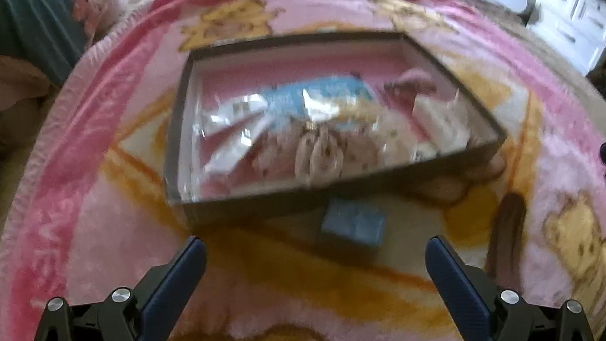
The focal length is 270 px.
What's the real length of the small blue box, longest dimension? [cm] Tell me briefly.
3.9 centimeters, roughly.

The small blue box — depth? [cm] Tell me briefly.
Estimated at 17.1 centimeters.

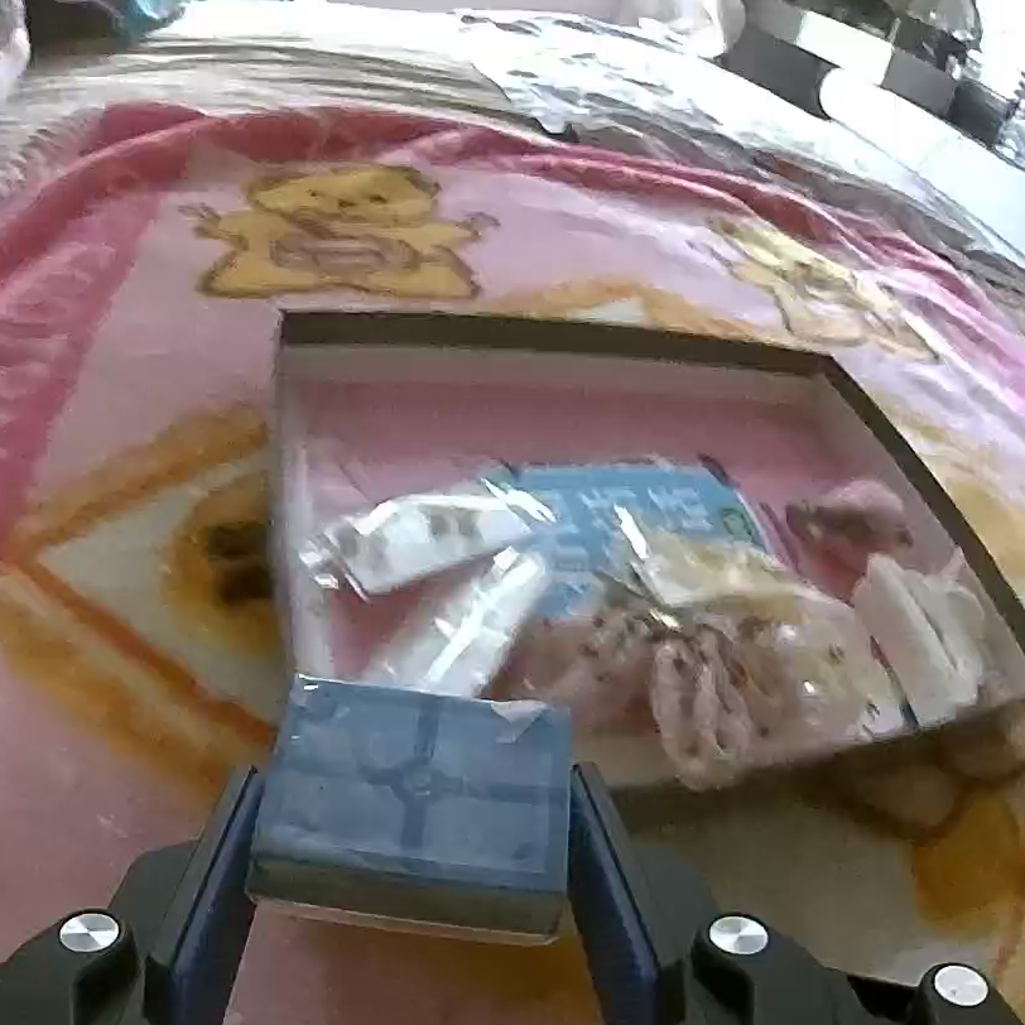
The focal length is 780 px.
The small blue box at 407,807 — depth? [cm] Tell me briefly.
Estimated at 9.8 centimeters.

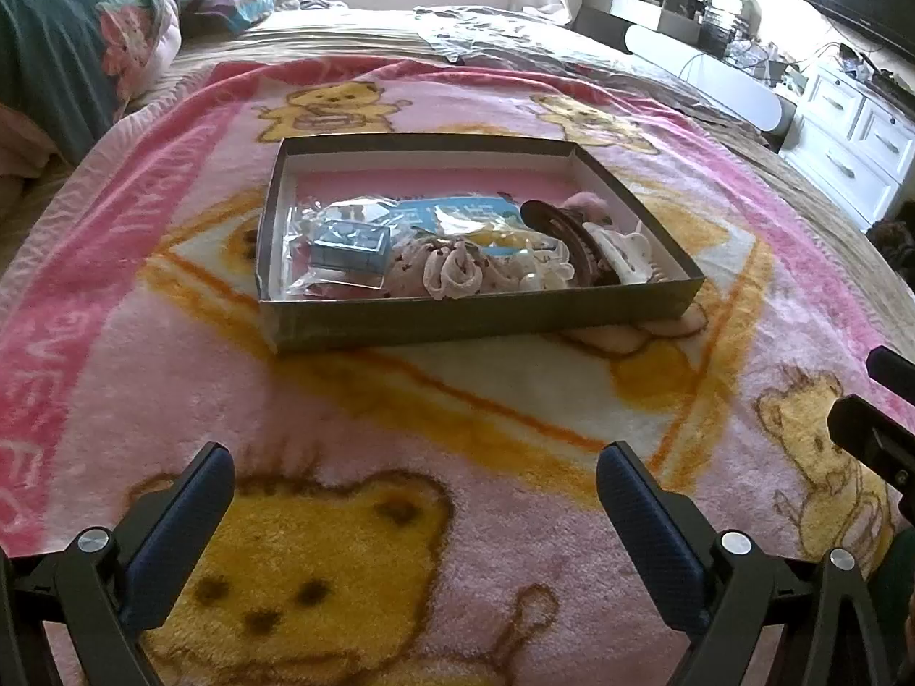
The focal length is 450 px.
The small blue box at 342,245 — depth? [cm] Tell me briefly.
Estimated at 24.0 centimeters.

